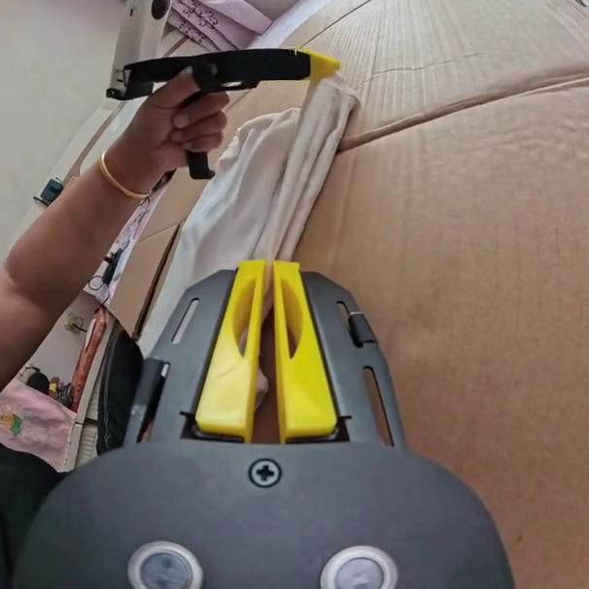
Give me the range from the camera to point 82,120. 83.0 inches
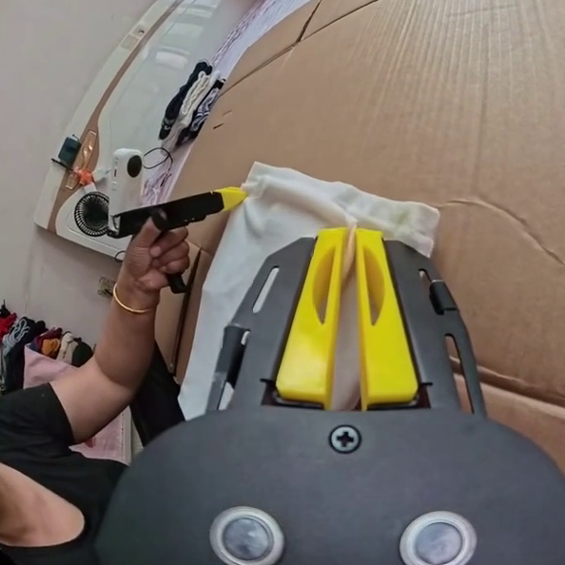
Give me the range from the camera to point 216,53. 91.3 inches
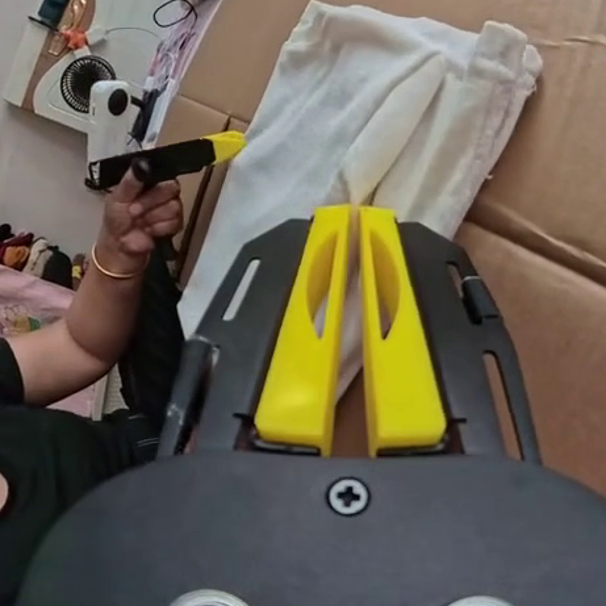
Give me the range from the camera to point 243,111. 31.5 inches
